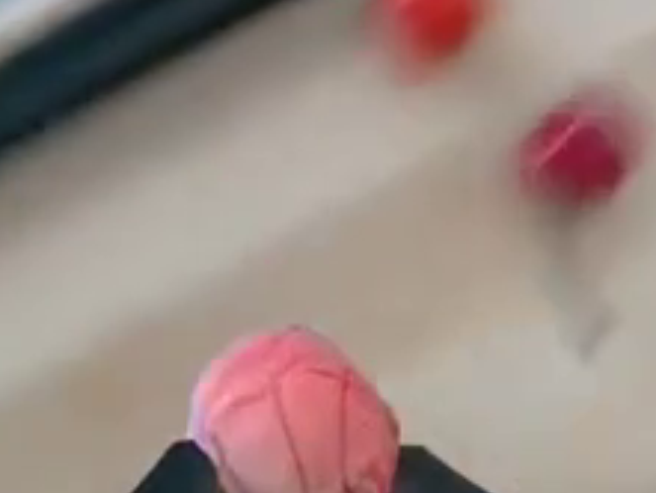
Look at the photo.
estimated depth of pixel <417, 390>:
22.9 cm
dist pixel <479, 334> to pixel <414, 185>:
3.9 cm
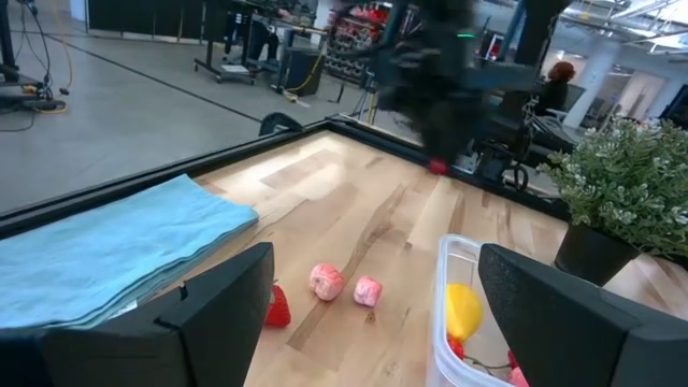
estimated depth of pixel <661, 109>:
358.0 cm
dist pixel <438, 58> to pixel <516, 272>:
26.7 cm
